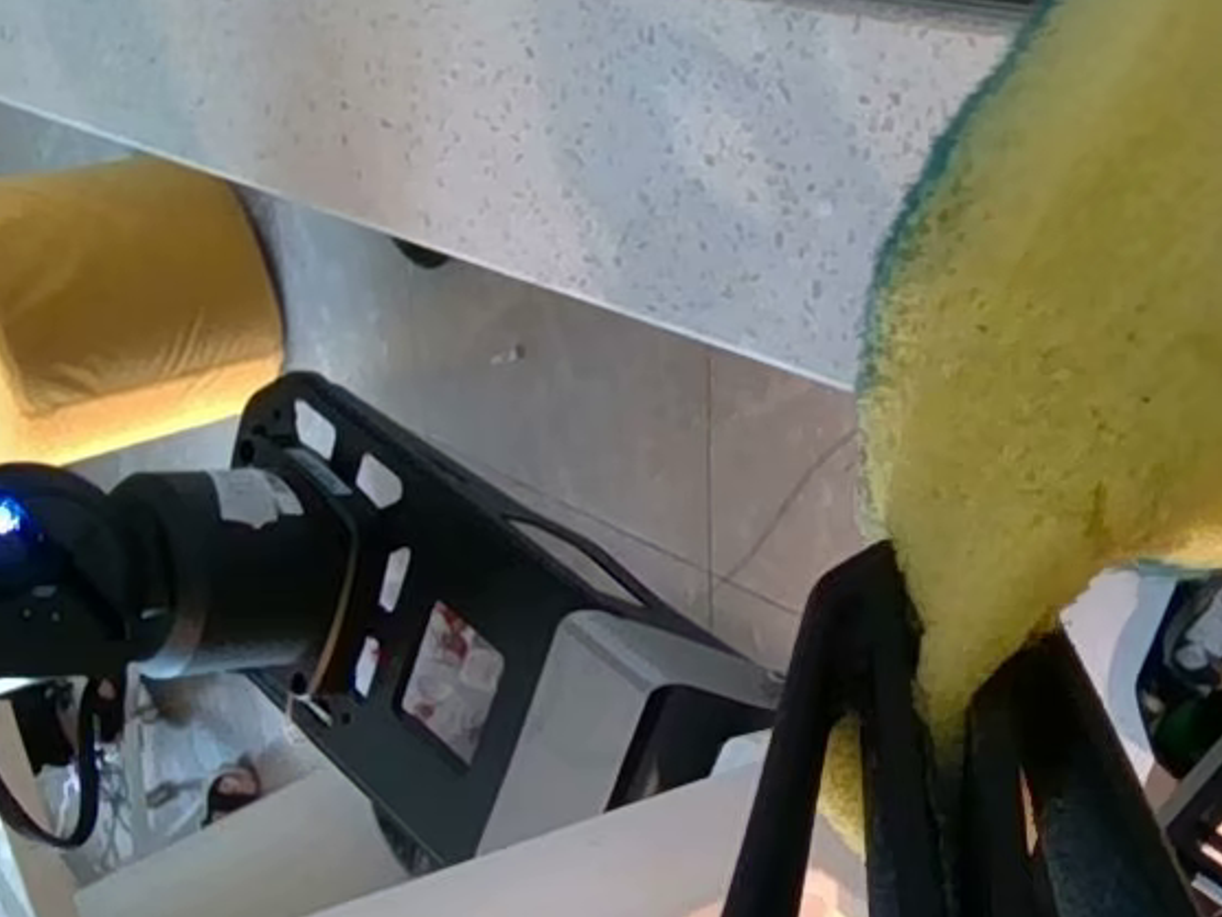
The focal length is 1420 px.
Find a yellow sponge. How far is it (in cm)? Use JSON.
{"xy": [80, 279], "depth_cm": 201.7}
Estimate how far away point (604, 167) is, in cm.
42.3
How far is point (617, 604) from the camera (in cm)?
55.8
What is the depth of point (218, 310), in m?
2.18
